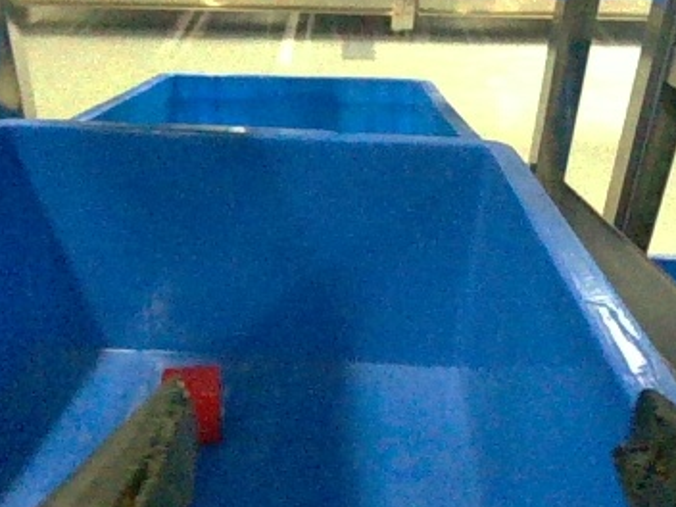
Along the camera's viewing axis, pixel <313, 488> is 17 inches out.
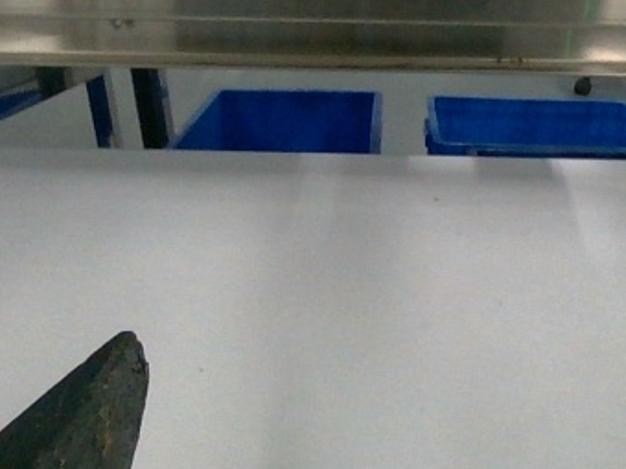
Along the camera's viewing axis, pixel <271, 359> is 15 inches out.
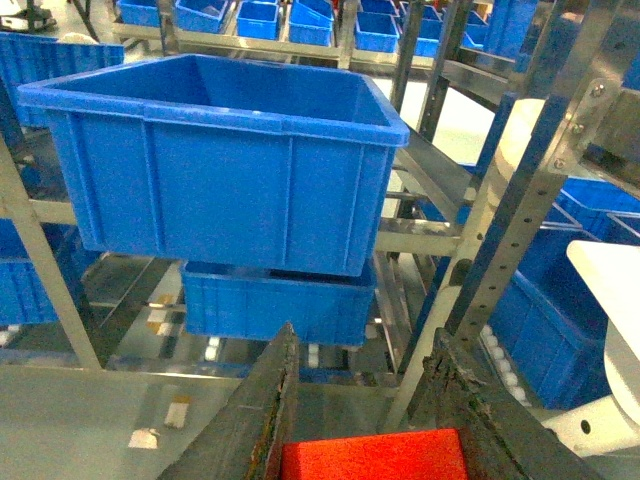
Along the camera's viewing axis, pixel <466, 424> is 3 inches out.
